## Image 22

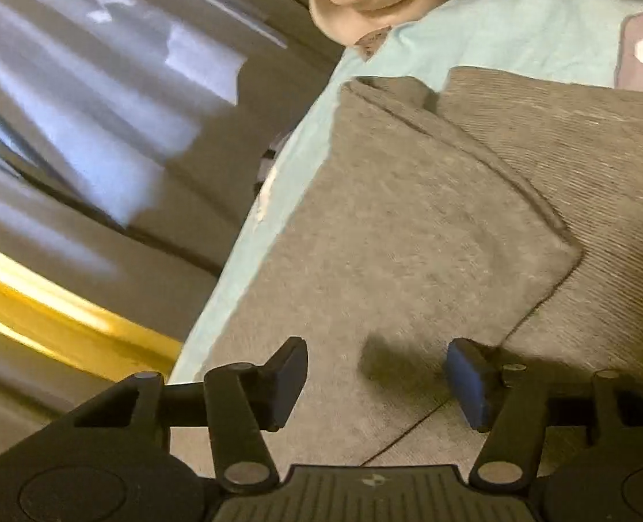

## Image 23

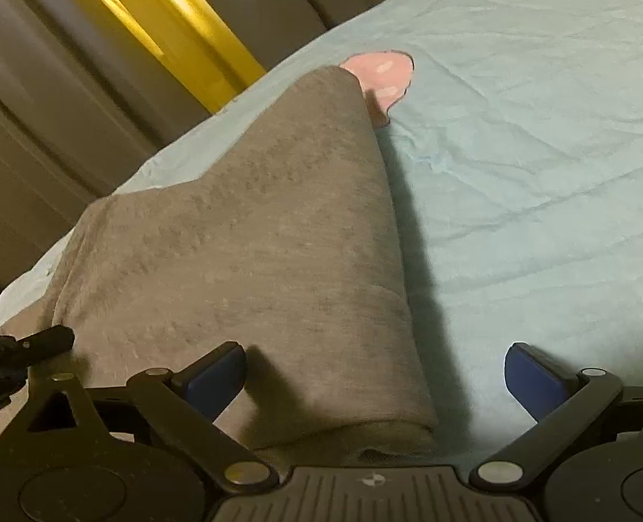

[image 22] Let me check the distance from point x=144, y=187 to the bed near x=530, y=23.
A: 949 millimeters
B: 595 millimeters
A: 949 millimeters
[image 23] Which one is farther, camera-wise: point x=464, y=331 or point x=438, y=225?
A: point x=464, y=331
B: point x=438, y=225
B: point x=438, y=225
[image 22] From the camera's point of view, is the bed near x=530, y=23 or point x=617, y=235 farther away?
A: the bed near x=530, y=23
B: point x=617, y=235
A: the bed near x=530, y=23
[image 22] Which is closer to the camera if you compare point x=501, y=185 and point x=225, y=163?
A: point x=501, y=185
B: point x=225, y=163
A: point x=501, y=185
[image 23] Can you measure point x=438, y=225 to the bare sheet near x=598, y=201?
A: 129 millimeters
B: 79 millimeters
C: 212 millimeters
B: 79 millimeters
